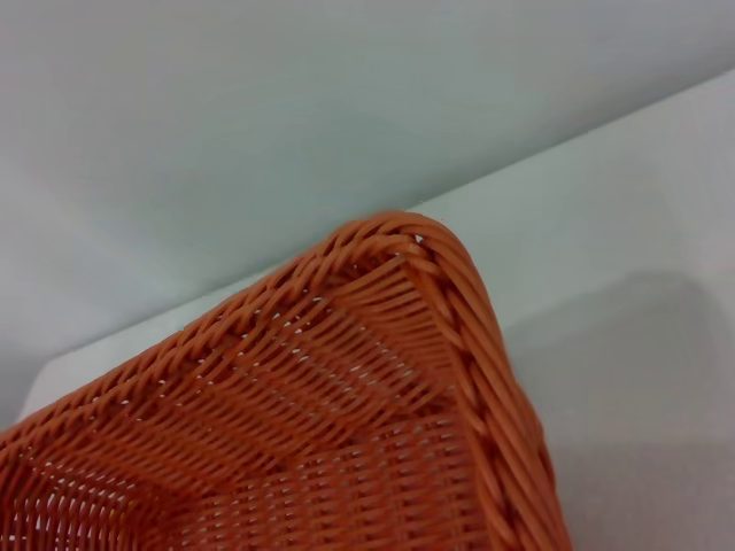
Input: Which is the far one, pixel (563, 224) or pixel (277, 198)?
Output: pixel (277, 198)
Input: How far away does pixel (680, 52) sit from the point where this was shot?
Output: 38.8 centimeters
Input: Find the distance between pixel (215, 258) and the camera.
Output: 60.6 centimeters
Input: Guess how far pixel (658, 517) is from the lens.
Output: 26.8 centimeters
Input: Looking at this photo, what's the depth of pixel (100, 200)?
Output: 55.3 centimeters
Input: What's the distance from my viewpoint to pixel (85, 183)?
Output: 53.7 centimeters
